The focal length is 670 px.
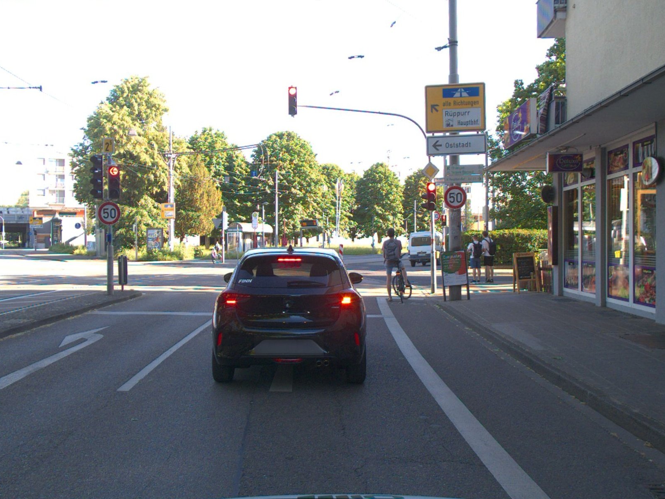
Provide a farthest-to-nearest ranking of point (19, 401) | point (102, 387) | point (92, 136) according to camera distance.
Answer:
point (92, 136) > point (102, 387) > point (19, 401)

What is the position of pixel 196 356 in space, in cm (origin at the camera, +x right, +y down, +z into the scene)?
(-180, 135, 889)

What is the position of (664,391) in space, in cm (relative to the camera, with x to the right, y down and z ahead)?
(315, 129, 646)

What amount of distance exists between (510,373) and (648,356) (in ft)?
5.33

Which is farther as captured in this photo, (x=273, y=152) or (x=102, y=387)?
(x=273, y=152)

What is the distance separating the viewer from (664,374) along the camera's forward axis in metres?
7.12

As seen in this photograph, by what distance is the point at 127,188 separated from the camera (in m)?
58.1

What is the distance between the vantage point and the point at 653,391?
6.51m

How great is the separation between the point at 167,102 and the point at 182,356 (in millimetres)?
54290

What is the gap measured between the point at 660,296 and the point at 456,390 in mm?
5786

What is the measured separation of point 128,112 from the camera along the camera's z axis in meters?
58.1

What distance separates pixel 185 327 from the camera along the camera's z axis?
11940mm

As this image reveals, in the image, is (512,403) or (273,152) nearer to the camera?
(512,403)

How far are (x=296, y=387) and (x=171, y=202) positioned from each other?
1955 inches

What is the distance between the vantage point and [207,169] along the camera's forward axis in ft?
237

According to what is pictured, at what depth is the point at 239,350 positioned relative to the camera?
6.95m

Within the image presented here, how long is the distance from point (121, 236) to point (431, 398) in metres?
56.1

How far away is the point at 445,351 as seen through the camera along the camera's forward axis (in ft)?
31.3

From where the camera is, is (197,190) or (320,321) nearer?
(320,321)

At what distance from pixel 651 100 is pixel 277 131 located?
6974 cm

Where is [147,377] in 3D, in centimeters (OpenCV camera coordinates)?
(-207, 137, 748)

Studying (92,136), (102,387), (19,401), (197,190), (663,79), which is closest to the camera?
(19,401)

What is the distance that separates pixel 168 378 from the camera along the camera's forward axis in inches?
295
